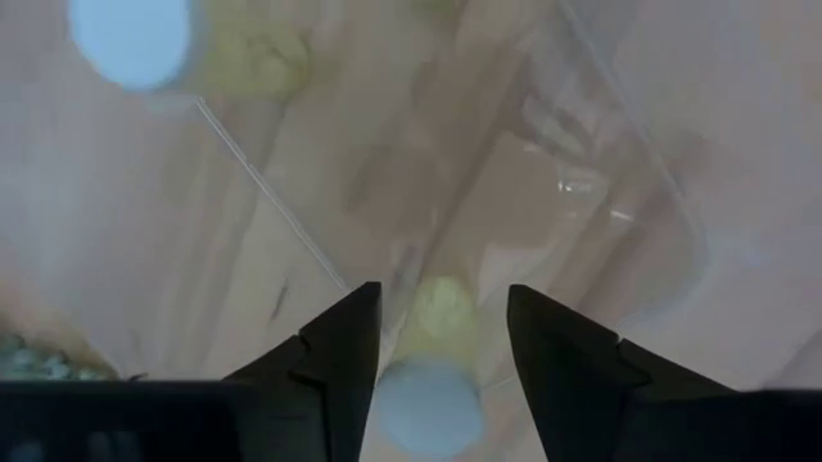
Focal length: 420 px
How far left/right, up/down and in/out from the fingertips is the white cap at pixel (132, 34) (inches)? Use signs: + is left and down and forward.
2.6, -2.6, -0.3
